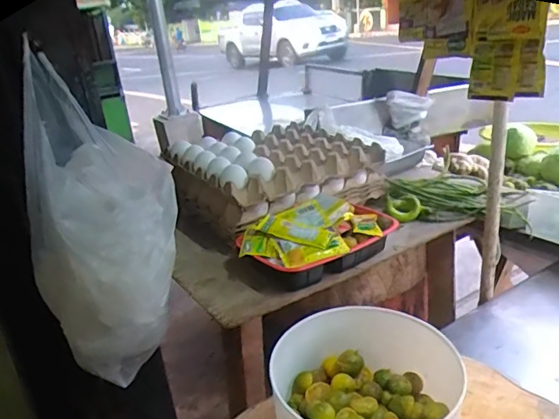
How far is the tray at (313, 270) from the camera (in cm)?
69.7
